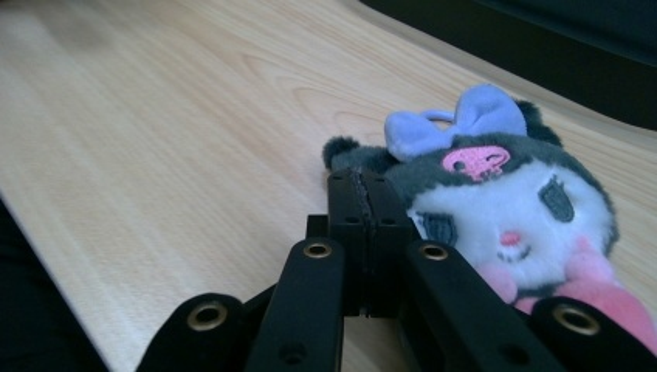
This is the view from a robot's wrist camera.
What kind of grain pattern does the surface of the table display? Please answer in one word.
Wood
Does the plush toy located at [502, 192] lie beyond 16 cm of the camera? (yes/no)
No
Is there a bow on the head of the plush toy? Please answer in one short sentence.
Yes, there is a bow on the head of the plush toy.
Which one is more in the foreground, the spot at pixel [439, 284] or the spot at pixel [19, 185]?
The spot at pixel [439, 284]
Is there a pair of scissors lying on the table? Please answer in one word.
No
